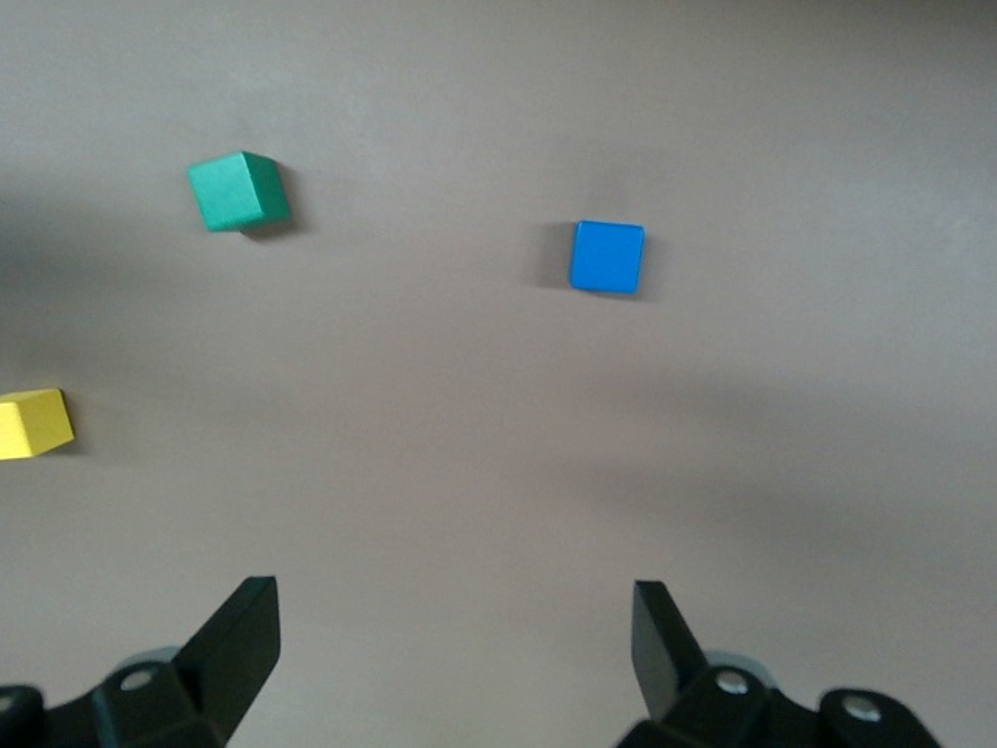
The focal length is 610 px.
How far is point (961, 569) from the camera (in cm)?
53.2
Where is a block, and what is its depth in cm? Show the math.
Position in the image: (237, 187)
Edge pixels: (198, 204), (280, 180)
Size in pixels = sqrt((280 - 198)^2 + (204 - 180)^2) = 85 px
True size: about 6.6 cm
Distance = focal length * true size / size in pixels = 610 * 6.6 / 85 = 47.4 cm
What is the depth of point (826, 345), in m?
0.496
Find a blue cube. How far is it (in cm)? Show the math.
Position in the image: (608, 256)
Edge pixels: (574, 254), (640, 261)
Size in pixels = sqrt((640 - 574)^2 + (261 - 254)^2) = 66 px
True size: about 4.9 cm
Distance = focal length * true size / size in pixels = 610 * 4.9 / 66 = 45.3 cm
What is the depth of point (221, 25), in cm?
47.1
